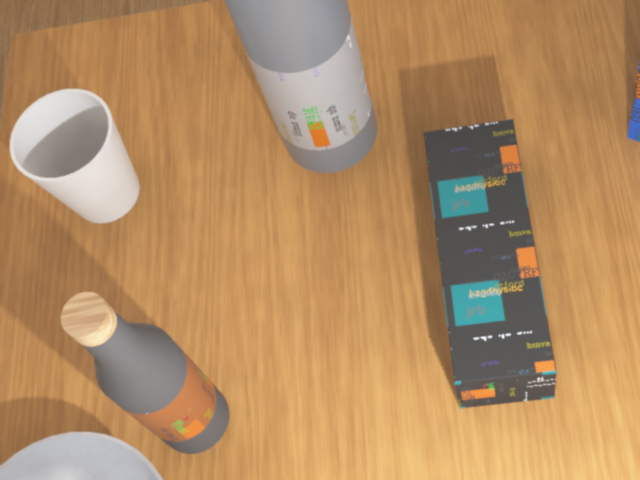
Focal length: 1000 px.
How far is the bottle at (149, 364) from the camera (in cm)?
68.2
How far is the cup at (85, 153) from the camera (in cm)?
89.3
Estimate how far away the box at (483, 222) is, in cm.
80.4
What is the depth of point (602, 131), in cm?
86.6
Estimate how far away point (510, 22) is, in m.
0.934
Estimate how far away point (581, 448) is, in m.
0.752
